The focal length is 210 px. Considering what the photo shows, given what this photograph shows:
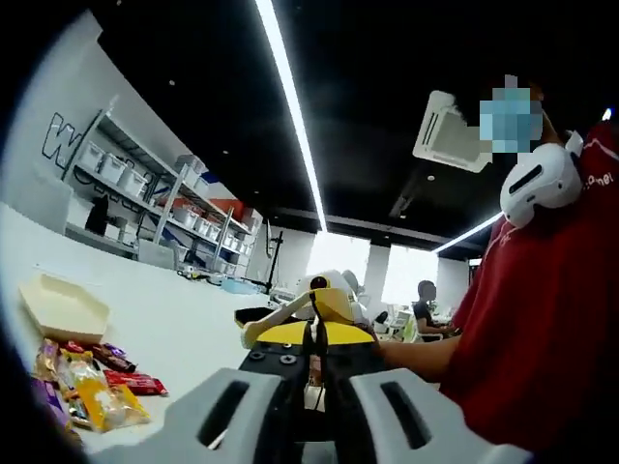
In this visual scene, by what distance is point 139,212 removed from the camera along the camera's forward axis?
82.05 inches

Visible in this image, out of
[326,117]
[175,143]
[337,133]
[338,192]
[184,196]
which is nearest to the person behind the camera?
[326,117]

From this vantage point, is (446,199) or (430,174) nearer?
(430,174)

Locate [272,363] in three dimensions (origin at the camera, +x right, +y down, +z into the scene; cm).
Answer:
(-1.6, 5.2, 6.8)

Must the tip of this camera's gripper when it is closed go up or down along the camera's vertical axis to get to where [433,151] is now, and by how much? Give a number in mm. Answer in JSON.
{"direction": "up", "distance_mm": 970}

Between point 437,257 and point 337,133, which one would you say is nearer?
point 337,133

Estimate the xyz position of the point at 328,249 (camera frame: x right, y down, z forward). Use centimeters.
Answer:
(41.0, 48.4, 558.1)

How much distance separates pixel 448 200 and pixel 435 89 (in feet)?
7.521

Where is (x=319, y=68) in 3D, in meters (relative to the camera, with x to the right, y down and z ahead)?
(0.057, -1.503, 1.424)

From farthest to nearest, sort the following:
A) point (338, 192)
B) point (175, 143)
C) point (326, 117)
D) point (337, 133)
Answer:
1. point (338, 192)
2. point (175, 143)
3. point (337, 133)
4. point (326, 117)

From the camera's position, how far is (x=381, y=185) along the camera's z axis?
316.9 cm

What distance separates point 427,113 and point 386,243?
4.248m

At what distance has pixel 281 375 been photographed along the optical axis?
0.061 meters

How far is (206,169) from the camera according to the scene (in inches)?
118.08

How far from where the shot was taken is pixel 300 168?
10.647 feet

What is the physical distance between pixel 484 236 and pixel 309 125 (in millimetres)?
4734

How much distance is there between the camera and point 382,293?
4895 mm

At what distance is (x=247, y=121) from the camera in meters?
2.315

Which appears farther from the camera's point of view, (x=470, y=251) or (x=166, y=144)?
(x=470, y=251)

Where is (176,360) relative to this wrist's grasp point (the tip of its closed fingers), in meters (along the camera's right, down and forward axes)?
(-0.232, 0.169, 0.114)

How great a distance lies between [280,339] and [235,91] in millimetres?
2538

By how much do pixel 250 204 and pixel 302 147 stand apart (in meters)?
3.021

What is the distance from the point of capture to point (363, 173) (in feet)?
9.846

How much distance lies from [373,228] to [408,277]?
168.7 centimetres

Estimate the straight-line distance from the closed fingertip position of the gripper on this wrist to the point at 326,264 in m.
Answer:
5.378

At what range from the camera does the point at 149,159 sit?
1.885m

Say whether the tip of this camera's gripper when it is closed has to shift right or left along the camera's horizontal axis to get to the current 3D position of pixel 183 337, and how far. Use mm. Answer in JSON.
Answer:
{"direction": "left", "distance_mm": 285}
